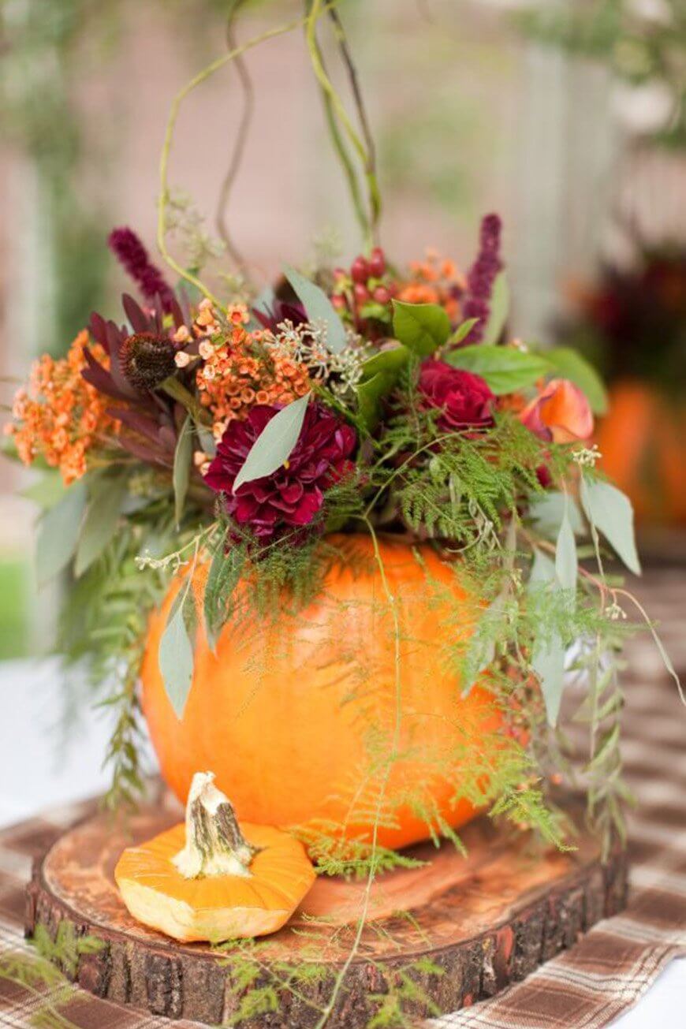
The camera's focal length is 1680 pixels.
- Quick one: is the orange wax flower cluster seen at 61,411 under 2 inches wide? Reply YES or NO.
= NO
- Edge to edge, how wide is the floral arrangement seen at 332,467 in inches? Leave out the unit.
= 16.6
- What's the range from the camera to the orange wax flower cluster seen at 61,411 in inches? Leave out the unit.
= 45.3
- The orange pumpkin seen at 335,705: how wide in inches? Leave out the unit.
= 8.7
- What's the z-distance of the floral arrangement seen at 332,467 from the camera in inches? Leave out the unit.
= 42.6
